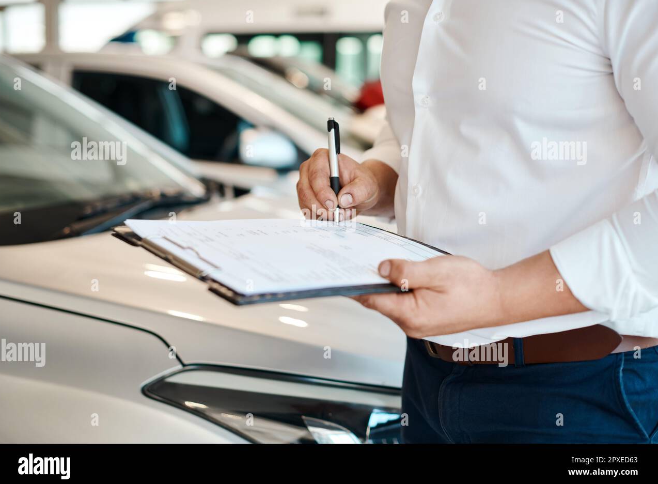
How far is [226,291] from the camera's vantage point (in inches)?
26.4

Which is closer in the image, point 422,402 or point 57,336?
point 422,402

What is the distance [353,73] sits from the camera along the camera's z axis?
8636 mm

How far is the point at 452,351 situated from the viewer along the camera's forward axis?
37.8 inches

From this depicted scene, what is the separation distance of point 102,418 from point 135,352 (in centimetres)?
14

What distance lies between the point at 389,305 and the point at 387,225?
3.88 feet

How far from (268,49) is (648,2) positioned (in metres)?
8.42

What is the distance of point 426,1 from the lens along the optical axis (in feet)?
3.30

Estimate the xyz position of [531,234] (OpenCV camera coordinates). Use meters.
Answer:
(0.28, -0.01, 0.89)

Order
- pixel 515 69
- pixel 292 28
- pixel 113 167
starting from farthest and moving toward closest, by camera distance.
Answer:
pixel 292 28, pixel 113 167, pixel 515 69

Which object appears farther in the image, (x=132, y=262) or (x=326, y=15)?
(x=326, y=15)

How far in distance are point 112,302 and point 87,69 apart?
2916 mm

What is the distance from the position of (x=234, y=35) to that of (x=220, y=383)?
816cm

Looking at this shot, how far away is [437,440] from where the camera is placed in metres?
1.08

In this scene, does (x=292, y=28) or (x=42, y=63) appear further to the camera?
(x=292, y=28)

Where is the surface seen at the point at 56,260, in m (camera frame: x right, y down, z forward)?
(-0.61, 0.04, 1.43)

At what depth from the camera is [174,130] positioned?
390 centimetres

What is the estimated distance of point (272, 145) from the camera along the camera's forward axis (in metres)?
2.97

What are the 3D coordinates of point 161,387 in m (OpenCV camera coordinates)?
(-0.32, 0.28, 1.23)

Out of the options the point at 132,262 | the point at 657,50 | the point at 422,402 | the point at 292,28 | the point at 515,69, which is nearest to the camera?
the point at 657,50

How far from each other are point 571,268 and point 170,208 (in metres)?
1.38

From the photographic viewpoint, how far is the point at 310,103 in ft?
13.8

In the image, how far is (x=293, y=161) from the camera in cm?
313
